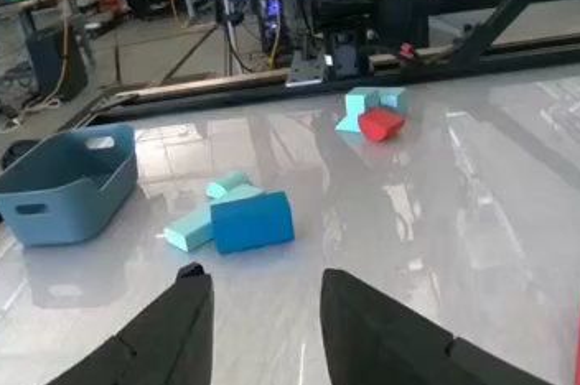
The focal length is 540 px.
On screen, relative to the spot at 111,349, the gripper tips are higher.
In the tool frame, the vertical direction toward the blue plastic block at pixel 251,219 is down.
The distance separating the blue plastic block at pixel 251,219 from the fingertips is 26.2 cm.
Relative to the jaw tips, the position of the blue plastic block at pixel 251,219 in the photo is higher.
